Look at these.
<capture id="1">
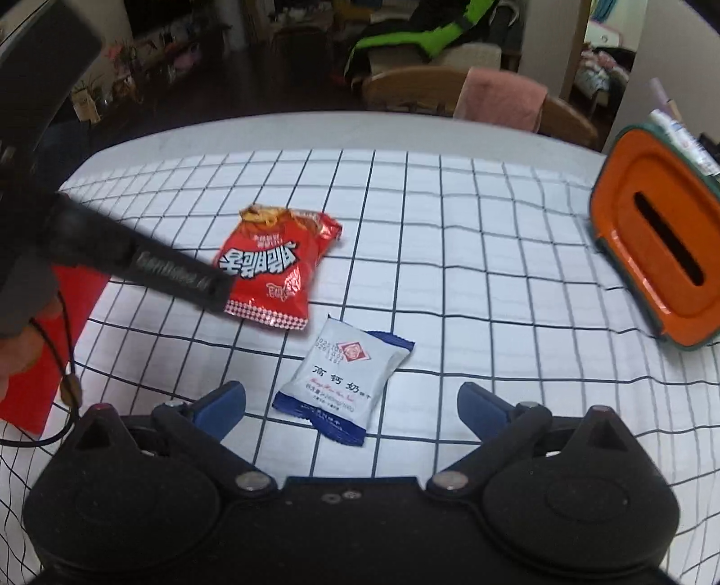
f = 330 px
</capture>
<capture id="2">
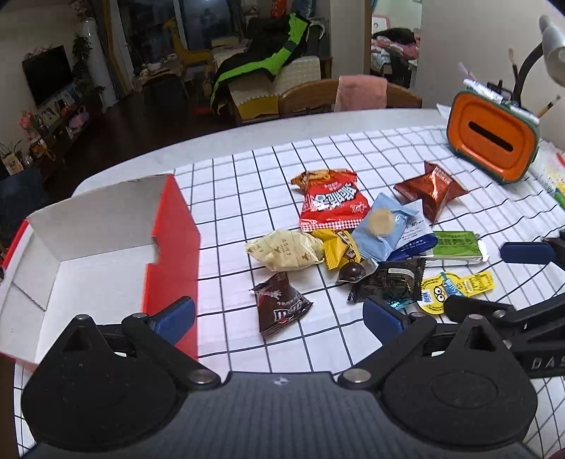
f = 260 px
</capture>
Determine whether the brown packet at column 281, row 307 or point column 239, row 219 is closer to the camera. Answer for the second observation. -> The brown packet at column 281, row 307.
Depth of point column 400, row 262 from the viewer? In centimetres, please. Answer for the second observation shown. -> 25.7 cm.
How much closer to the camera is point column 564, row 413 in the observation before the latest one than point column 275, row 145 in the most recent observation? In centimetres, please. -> 28.9 cm.
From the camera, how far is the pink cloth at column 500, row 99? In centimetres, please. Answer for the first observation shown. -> 47.1 cm.
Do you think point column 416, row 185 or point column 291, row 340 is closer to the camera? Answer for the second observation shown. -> Point column 291, row 340.
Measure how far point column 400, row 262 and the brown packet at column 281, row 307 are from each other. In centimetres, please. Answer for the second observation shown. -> 13.1 cm.
